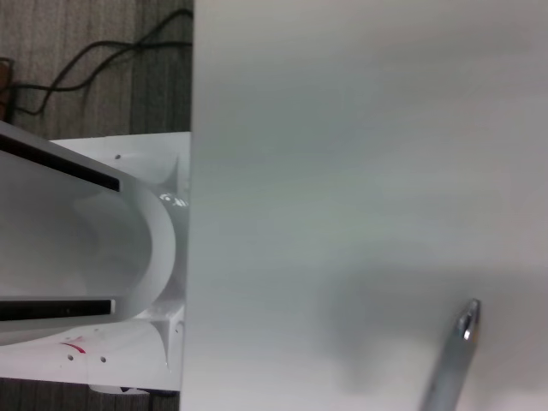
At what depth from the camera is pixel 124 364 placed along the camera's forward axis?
2.629ft

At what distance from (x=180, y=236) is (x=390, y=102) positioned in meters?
0.554

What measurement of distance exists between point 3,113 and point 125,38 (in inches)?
14.16

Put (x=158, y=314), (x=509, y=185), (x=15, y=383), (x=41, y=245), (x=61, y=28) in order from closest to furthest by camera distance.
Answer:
(x=509, y=185) → (x=41, y=245) → (x=158, y=314) → (x=15, y=383) → (x=61, y=28)

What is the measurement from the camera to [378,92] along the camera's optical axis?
0.792 feet

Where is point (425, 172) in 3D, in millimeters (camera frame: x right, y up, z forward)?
(64, 15, 230)

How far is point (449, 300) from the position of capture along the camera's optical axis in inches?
8.61

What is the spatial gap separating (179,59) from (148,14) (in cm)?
15.1

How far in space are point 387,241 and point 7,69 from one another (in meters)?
1.343

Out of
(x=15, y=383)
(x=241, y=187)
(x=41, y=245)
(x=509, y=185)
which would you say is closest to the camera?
(x=509, y=185)

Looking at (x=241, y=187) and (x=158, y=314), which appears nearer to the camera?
(x=241, y=187)

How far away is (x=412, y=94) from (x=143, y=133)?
1008 mm

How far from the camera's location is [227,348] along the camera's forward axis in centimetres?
23.9

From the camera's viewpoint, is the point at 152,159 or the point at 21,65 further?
the point at 21,65

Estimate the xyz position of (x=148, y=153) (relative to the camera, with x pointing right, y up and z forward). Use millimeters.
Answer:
(-217, 88, 862)

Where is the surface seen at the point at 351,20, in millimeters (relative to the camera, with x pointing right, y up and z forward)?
(34, 90, 250)

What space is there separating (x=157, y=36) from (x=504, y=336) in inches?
45.40

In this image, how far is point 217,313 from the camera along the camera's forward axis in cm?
24.3

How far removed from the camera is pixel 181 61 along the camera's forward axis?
1175 millimetres

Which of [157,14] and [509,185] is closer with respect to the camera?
[509,185]

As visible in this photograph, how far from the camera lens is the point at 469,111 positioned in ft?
0.753

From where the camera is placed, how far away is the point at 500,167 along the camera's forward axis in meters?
0.222

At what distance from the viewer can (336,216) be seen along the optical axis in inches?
9.32
